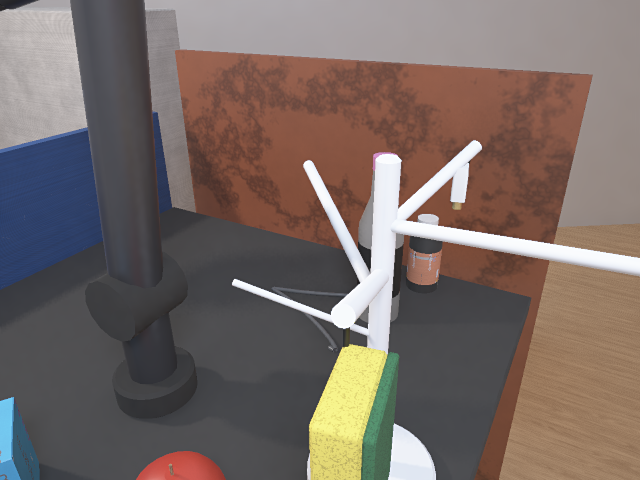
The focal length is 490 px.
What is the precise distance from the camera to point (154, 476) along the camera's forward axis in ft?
1.264

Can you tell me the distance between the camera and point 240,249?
882 millimetres

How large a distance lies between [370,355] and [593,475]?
5.420 ft

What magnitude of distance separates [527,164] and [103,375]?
0.650 m

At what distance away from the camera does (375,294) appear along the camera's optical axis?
0.304m

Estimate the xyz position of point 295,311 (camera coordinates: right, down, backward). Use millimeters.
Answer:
(-35, 103, -710)

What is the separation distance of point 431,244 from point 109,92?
0.480 m

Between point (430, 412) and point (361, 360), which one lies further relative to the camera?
point (430, 412)

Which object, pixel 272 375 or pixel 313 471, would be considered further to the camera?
pixel 272 375

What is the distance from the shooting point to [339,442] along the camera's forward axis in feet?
0.711

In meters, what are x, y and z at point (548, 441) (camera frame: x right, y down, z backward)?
(0.762, 0.672, -1.643)

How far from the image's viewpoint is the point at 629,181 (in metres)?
3.019

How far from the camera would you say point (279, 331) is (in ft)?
2.193

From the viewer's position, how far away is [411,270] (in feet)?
2.442

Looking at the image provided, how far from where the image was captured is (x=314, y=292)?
74.4cm

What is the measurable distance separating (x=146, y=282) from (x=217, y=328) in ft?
0.704

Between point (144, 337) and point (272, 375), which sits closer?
point (144, 337)
